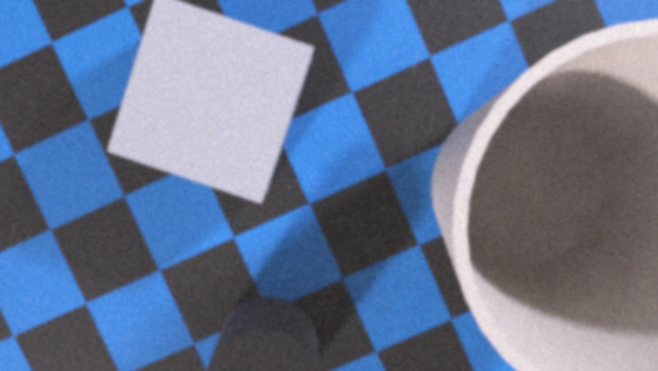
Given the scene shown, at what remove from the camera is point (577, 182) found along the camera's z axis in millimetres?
275

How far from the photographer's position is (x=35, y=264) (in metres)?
0.27

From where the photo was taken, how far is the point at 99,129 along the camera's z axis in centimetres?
27.1

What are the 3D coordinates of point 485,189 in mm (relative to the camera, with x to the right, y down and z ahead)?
(52, 2, 274)

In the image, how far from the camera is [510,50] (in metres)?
0.28

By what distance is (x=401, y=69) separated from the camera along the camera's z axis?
10.79 inches

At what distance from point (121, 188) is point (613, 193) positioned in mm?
165

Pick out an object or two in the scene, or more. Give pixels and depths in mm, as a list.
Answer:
- cube (211, 99): 226 mm
- cup (640, 218): 251 mm

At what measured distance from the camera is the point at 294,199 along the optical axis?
276 mm

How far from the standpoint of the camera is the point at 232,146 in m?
0.23

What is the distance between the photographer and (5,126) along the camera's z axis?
270 millimetres

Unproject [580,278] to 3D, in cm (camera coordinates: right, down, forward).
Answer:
(7.8, 2.9, 25.5)
